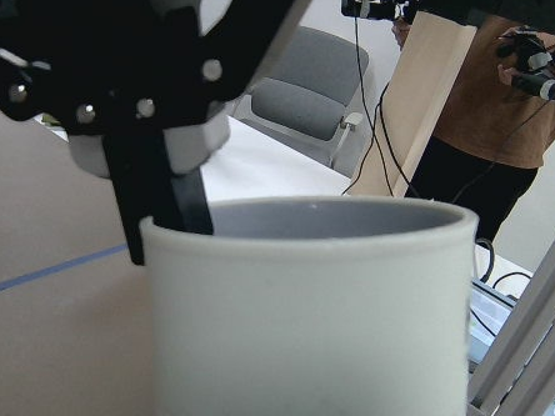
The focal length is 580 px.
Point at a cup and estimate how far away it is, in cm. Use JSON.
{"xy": [311, 366], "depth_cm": 14.2}
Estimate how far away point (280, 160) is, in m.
1.336
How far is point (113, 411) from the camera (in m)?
0.444
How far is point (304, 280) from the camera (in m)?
0.138
